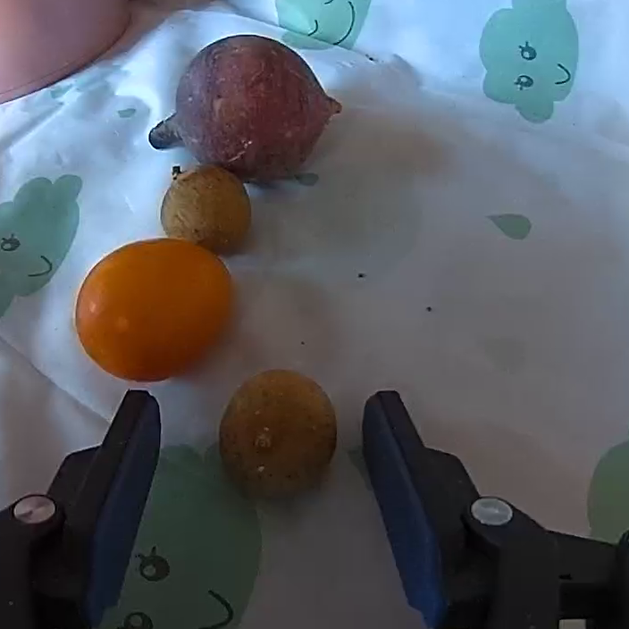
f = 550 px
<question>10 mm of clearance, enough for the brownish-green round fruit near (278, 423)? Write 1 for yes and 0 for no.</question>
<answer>0</answer>
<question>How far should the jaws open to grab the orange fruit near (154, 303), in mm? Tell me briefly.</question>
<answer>Around 39 mm, I'd say.</answer>
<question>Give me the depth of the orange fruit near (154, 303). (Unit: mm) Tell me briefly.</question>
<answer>I'd estimate 124 mm.</answer>
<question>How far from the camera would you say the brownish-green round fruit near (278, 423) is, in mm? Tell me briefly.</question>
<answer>110 mm from the camera.</answer>
